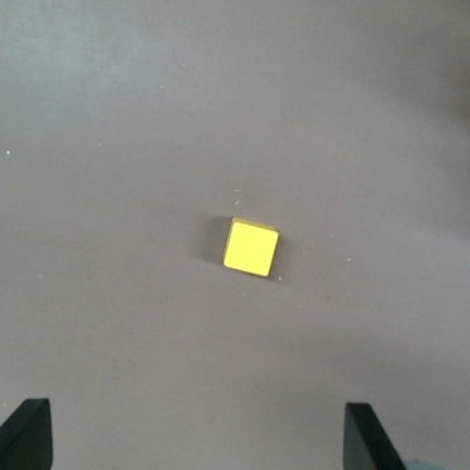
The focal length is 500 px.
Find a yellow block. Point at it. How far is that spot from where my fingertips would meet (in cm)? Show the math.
Where the fingertips would meet: at (202, 415), depth ~ 16.4 cm
Yellow block: at (251, 243), depth ~ 53.3 cm
Forward = object depth - fingertip depth = 53.3 - 16.4 = 36.9 cm
Right of the fingertips ~ 2.7 cm
Down from the fingertips ~ -4.9 cm
Straight-line distance = sqrt(forward**2 + right**2 + down**2) = sqrt(36.9**2 + 2.7**2 + (-4.9)**2) = 37.3 cm
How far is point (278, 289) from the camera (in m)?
0.59
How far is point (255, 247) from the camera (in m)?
0.53
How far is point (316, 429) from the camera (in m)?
0.61
